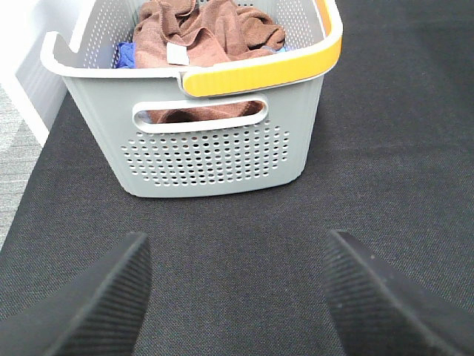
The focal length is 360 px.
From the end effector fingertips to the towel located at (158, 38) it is 0.42m.
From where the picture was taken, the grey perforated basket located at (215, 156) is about 0.38m away.
